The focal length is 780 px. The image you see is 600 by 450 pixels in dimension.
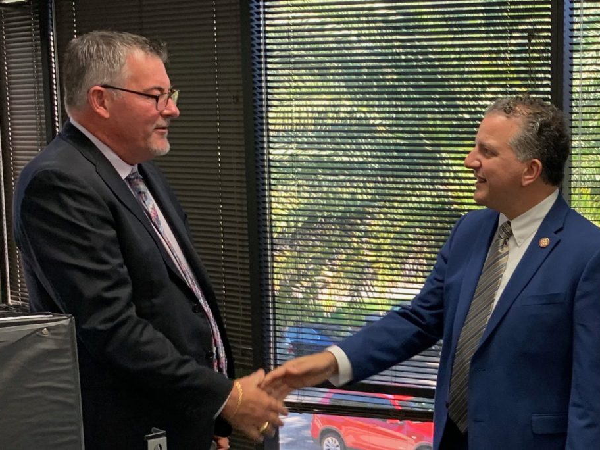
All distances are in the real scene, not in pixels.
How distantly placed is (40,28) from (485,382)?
2.91 m

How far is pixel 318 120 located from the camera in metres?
3.38

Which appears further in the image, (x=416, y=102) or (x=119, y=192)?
(x=416, y=102)

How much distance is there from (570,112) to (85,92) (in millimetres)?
1805

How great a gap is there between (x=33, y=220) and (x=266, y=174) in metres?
1.61

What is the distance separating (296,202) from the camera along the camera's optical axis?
3462 millimetres

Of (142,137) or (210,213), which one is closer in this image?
(142,137)

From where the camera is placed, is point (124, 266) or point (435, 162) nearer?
point (124, 266)

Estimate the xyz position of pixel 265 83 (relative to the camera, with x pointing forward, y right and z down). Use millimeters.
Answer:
(3452, -152, -623)

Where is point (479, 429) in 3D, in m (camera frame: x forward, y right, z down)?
(2.08, 0.48, 0.55)

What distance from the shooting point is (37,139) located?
13.3 ft

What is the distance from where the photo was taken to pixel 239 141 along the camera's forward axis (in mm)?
3498

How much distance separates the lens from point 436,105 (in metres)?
3.15

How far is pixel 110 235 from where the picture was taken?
6.59 feet

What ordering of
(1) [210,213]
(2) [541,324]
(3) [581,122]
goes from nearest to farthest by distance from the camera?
(2) [541,324] < (3) [581,122] < (1) [210,213]

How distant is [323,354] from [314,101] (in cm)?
132

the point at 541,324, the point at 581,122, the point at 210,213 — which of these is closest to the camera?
the point at 541,324

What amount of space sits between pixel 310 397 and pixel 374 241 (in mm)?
772

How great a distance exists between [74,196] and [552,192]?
127 centimetres

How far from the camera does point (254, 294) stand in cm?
352

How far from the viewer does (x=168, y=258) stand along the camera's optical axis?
2156 mm

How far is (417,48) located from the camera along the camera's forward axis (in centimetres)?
316

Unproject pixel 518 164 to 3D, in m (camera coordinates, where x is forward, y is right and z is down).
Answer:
(2.08, 0.58, -0.16)
